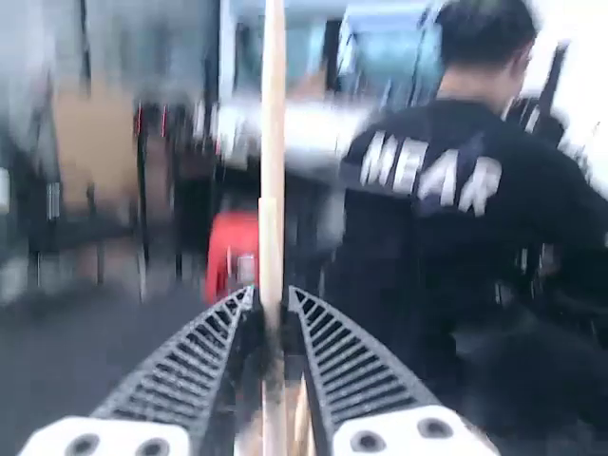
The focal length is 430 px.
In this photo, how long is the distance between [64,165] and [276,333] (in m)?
2.388

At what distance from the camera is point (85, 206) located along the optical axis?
223.0 centimetres

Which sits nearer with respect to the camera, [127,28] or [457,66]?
[457,66]

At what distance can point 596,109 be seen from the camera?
1462 millimetres

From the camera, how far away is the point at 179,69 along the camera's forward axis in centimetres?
273.8

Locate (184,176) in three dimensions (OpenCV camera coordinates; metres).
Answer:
(-0.646, -0.260, 2.449)

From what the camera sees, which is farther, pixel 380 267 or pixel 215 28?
pixel 215 28

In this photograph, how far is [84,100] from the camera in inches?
89.13

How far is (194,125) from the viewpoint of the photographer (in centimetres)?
249.4

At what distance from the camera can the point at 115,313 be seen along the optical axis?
67.0 centimetres

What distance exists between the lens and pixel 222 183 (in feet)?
8.478

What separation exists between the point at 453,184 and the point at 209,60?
96.75 inches

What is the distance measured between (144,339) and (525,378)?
58.5cm

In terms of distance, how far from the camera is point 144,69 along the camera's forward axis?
2.652 meters

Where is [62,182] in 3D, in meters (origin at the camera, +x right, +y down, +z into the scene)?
(-1.187, -0.196, 2.177)

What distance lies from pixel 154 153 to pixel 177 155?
0.400ft

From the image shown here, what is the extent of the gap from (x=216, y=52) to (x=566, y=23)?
6.616 ft

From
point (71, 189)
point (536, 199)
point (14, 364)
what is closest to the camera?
point (14, 364)

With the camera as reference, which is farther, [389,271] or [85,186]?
[85,186]

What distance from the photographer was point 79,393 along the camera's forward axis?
1.647 ft

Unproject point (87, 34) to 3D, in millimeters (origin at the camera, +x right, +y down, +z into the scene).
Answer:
(-1200, -1067, 2466)

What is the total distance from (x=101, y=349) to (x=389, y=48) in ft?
7.000

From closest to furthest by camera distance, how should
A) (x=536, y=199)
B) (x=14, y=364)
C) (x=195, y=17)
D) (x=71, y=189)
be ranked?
(x=14, y=364) → (x=536, y=199) → (x=71, y=189) → (x=195, y=17)
